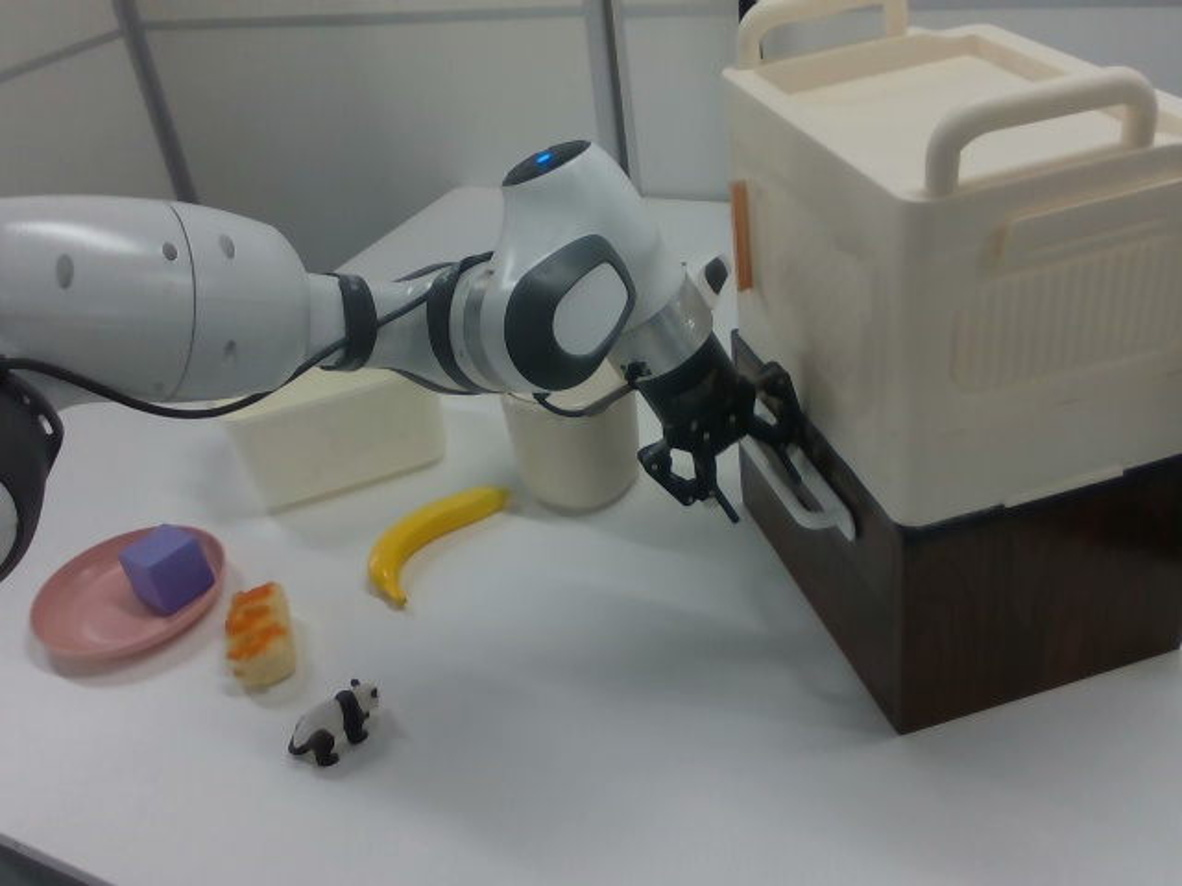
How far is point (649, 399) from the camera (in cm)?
87.4
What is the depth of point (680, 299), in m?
0.818
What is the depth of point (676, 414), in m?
0.868
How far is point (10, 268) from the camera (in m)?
0.522
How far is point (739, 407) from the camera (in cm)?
90.0
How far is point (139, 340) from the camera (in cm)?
55.8
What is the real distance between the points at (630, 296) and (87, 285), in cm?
35.9
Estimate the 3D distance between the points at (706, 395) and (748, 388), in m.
0.054
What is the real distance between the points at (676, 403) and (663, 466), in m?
0.072
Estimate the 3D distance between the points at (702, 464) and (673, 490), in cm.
3.3
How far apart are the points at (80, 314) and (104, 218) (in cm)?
5.3
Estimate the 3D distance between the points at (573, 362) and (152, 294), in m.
0.280
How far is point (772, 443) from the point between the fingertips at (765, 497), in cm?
6.0
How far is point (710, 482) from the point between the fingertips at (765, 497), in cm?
6.4
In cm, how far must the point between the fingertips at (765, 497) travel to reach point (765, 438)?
7.0
